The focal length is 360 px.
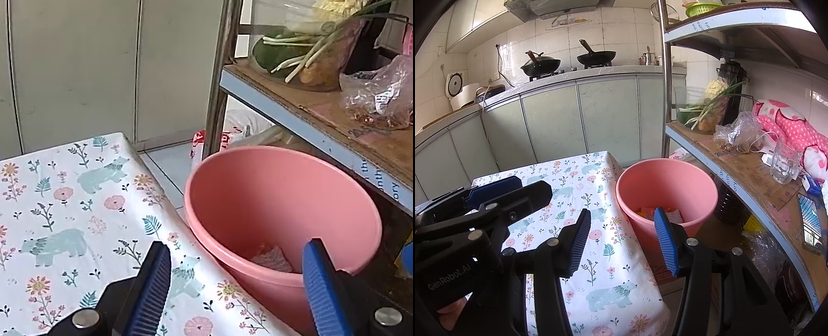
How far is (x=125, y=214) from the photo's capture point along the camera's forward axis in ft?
1.18

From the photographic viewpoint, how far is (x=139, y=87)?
3.729 feet

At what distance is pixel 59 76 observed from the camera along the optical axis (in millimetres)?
964

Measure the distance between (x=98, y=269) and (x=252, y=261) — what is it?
24.6 centimetres

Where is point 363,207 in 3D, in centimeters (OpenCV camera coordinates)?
(18.7, 4.9, 40.4)

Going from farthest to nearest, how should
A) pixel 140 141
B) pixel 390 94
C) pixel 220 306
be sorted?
1. pixel 140 141
2. pixel 390 94
3. pixel 220 306

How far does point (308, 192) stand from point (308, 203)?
17 millimetres

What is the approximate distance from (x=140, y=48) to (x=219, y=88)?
1.523 ft

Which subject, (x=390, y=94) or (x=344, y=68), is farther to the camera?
(x=344, y=68)

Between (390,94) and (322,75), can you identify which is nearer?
(390,94)

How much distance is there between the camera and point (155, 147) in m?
1.33

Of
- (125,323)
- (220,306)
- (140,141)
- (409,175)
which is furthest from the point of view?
(140,141)

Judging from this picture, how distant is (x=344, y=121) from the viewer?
20.32 inches

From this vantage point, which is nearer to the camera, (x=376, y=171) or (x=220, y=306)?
(x=220, y=306)

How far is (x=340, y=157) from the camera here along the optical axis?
50.4 cm

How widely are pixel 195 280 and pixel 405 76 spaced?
38.2cm

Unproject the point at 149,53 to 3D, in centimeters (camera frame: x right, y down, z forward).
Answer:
(-18.2, -35.5, 108.6)

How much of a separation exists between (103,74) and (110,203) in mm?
769

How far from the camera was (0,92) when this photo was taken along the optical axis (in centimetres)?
87.8

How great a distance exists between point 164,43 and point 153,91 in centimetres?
16.4

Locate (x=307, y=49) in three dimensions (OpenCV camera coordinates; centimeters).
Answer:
(16.7, -19.9, 57.2)

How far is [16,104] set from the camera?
928mm

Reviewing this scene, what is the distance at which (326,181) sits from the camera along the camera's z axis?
1.507 ft
